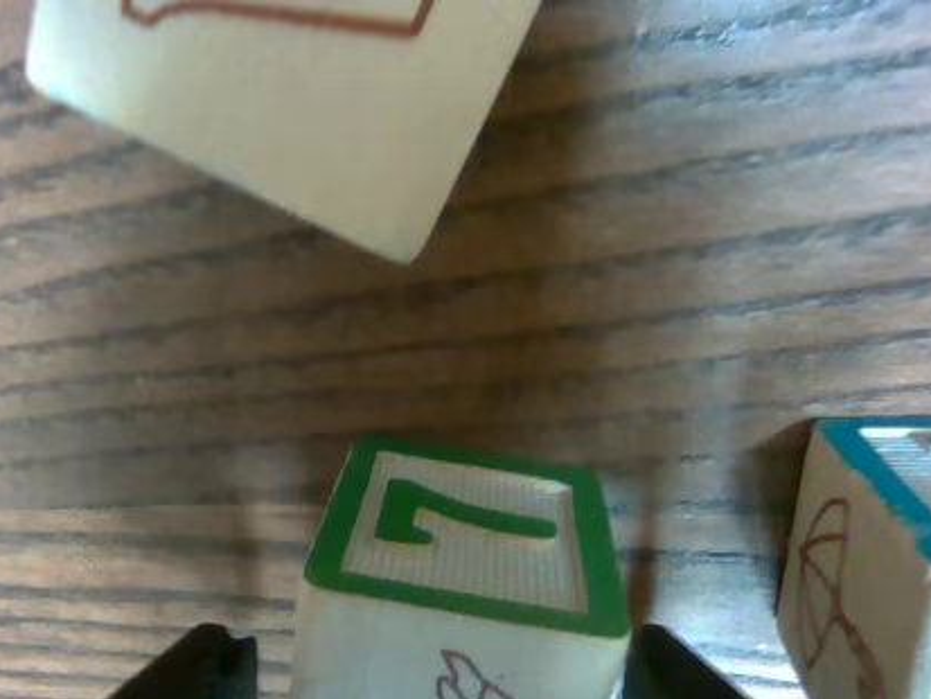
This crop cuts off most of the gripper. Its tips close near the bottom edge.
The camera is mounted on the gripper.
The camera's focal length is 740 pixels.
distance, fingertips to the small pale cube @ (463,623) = 33 millimeters
